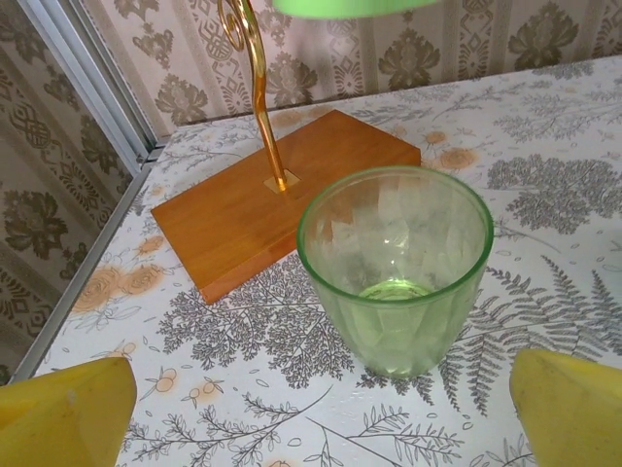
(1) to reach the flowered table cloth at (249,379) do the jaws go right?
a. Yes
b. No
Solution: b. No
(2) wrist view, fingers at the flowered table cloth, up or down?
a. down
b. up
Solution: a. down
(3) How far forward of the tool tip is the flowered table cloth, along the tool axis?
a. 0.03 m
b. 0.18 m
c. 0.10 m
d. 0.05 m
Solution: c. 0.10 m
